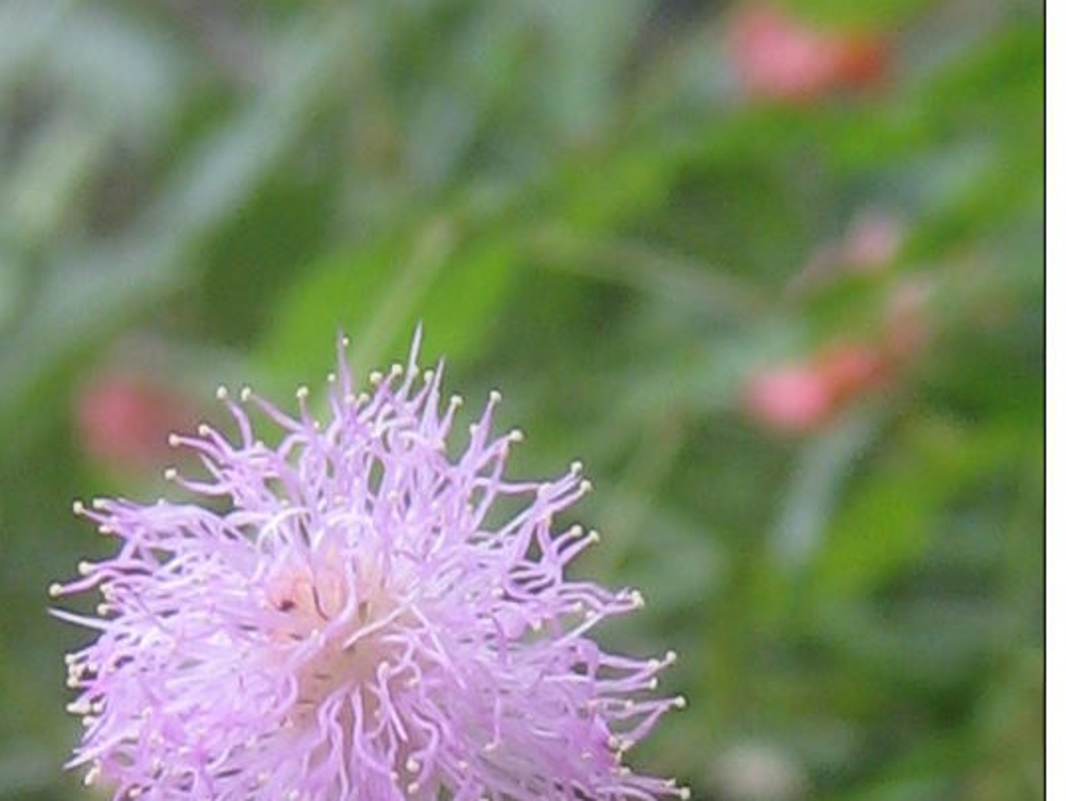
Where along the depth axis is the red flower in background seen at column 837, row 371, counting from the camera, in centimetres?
19.0
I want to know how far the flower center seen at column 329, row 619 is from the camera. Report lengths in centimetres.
9.8
